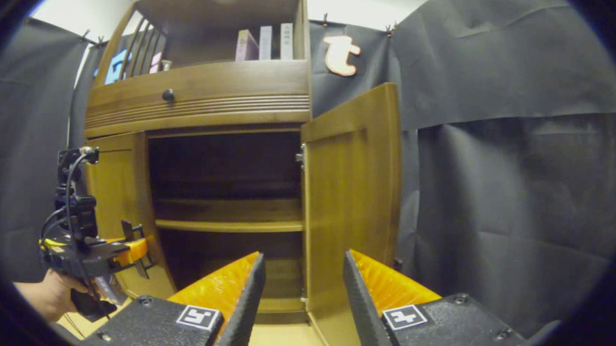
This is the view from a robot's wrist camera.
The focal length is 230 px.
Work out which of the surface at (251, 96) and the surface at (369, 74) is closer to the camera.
surface at (251, 96)
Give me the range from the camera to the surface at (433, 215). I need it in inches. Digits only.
33.0
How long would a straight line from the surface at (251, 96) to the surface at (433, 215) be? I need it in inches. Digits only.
34.4
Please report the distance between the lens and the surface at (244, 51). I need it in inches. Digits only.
24.6
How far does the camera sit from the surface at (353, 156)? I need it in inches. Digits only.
8.3
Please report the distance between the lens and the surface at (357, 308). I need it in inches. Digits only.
3.6
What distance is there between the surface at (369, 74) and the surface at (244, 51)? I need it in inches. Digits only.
30.2
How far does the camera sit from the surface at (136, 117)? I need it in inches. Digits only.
13.7
